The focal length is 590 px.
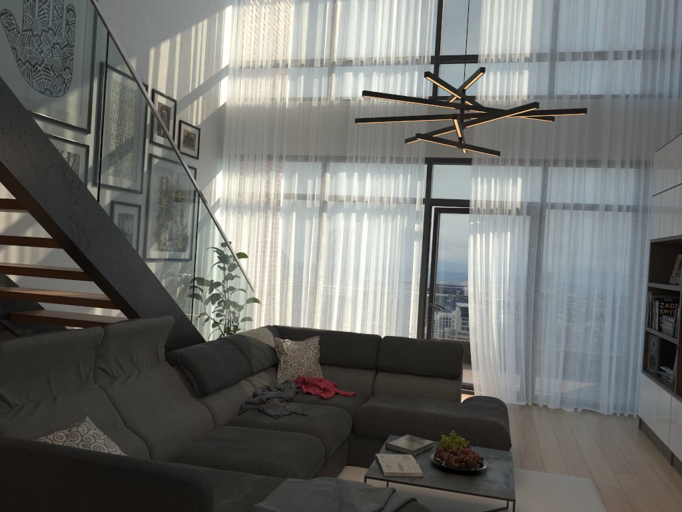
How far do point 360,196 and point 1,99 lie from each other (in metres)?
4.23

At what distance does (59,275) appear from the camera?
3.29 metres

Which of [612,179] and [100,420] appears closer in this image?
[100,420]

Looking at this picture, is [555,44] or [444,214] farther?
[444,214]

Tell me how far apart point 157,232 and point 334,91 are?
3542 millimetres

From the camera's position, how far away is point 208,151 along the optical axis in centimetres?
656

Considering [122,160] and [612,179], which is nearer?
[122,160]

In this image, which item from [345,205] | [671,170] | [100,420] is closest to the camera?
[100,420]

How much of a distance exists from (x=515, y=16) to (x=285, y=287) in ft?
12.2

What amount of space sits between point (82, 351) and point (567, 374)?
15.1 feet

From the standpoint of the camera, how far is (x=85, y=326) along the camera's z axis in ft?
12.6

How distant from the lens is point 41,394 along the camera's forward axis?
253 cm

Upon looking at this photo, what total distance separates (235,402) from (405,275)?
9.52ft

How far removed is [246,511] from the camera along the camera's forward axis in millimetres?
2218

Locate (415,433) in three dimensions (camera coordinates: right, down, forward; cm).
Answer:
(48, 113, 375)

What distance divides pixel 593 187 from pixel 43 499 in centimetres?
542

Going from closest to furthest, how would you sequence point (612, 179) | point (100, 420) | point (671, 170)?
point (100, 420) → point (671, 170) → point (612, 179)

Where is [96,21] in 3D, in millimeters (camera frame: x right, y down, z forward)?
(-1223, -1176, 2958)

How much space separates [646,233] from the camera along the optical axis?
5.60 metres

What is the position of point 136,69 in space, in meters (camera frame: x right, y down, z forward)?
(-1.80, -1.64, 5.20)

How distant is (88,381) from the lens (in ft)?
9.26

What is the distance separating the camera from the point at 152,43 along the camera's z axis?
5.41 m

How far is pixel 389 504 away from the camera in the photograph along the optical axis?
2.32 metres
